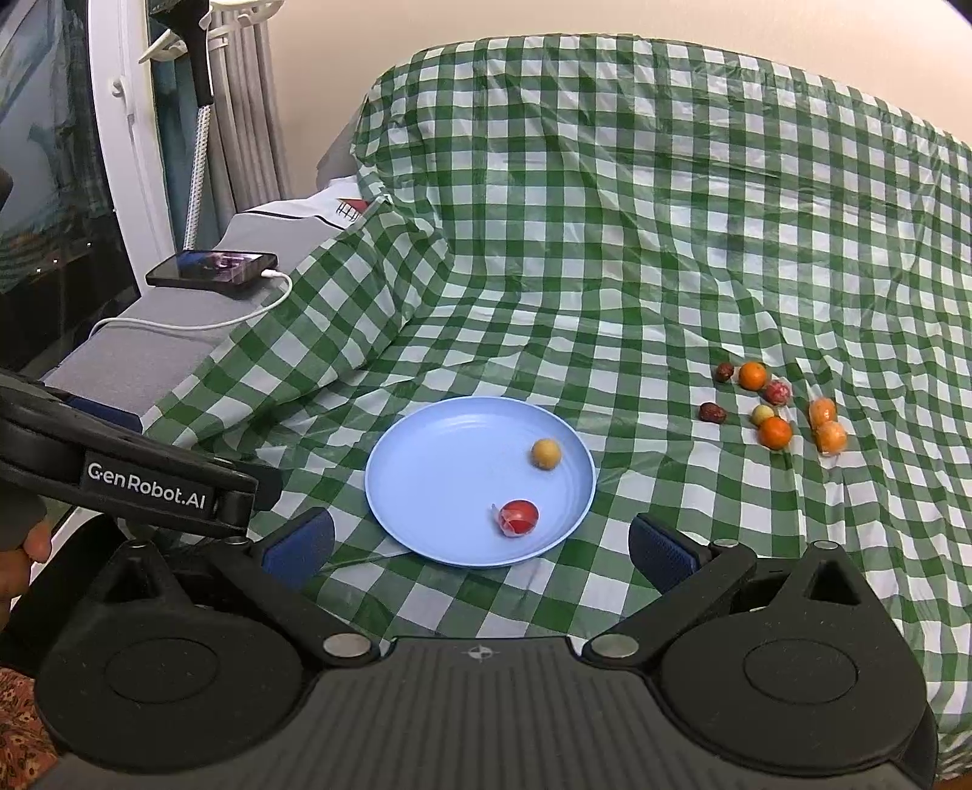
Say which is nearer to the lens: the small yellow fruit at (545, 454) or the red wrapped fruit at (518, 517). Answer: red wrapped fruit
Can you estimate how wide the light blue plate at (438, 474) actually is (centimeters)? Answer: 19.8
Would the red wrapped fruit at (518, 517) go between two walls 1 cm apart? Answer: No
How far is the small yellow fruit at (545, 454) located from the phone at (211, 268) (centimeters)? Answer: 40.4
